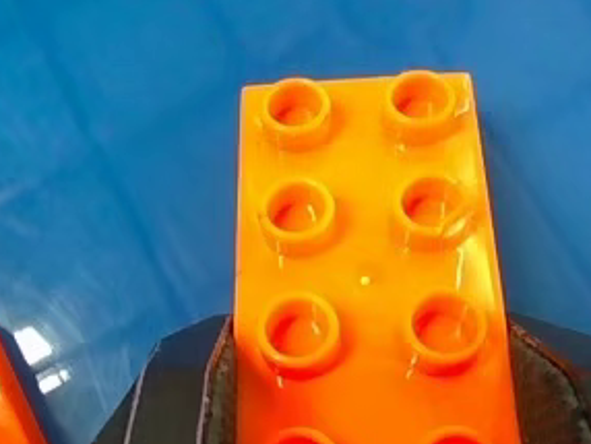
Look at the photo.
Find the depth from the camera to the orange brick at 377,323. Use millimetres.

Close to 93 millimeters.

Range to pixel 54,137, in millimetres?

Close to 128 millimeters.

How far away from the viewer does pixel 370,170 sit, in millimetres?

Its depth is about 103 millimeters.

